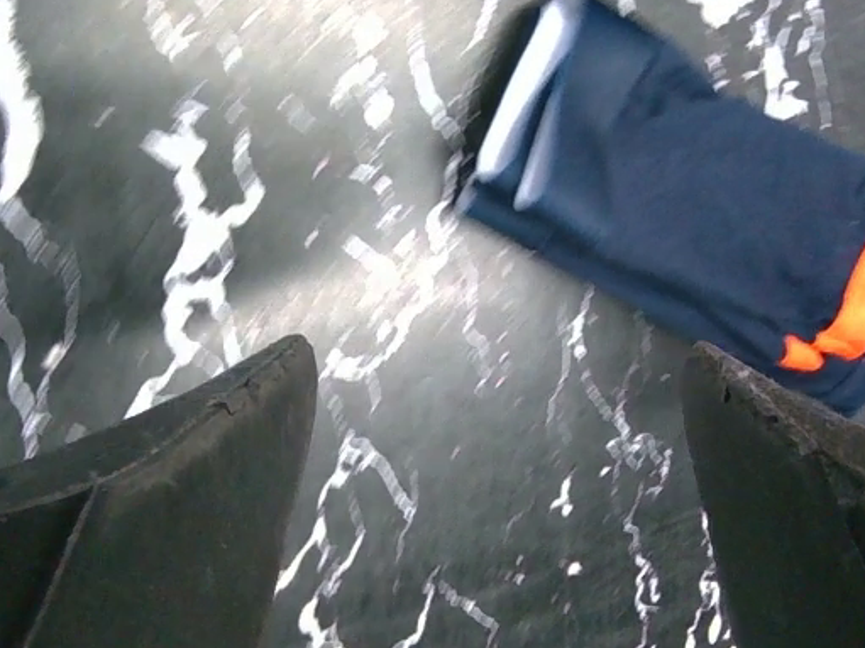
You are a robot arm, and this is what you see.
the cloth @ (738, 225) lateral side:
right
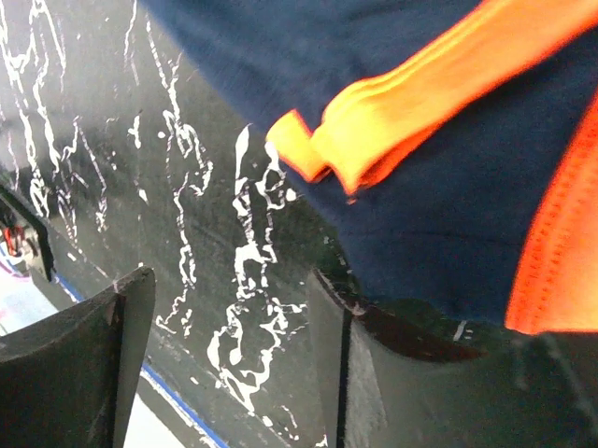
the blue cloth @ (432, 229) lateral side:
right
